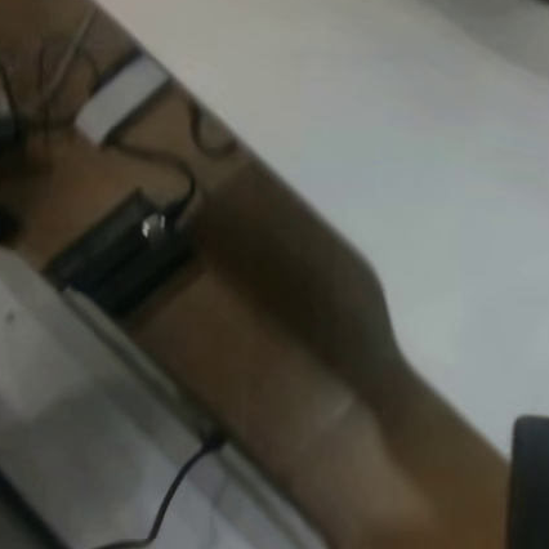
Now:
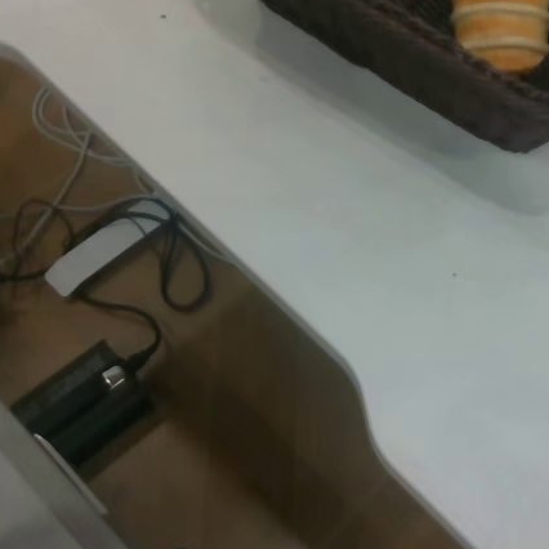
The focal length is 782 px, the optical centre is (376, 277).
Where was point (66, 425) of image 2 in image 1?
[111, 275]
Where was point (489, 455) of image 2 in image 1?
[518, 360]
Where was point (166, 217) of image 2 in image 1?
hidden
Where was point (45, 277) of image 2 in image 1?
[75, 123]
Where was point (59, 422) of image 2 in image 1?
[105, 272]
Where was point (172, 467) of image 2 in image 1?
[217, 312]
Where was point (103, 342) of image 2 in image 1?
[139, 190]
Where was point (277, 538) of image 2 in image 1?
[323, 378]
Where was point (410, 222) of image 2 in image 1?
[434, 99]
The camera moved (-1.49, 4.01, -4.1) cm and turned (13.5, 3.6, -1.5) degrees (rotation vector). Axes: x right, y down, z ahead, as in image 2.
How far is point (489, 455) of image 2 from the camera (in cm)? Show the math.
Match in image 1: (518, 360)
Lens distortion: small
With the camera's turn undone = (518, 360) rotated by (-13.5, -3.6, 1.5) degrees = (469, 556)
Shift in y = 556 − 455 = 101 px
Pixels from centre = 556 − 277 = 279 px
Depth = (focal length × move down − pixels from centre × move ahead) ÷ shift = (782 × 4.01 − 279 × (-4.1)) ÷ 101 = (3135.82 − (-1143.9)) ÷ 101 = 4279.72 ÷ 101 = 42.4 cm
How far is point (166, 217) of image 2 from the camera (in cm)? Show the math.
Match in image 1: hidden, so can't triangulate
Depth by eye ≈ 133.0 cm
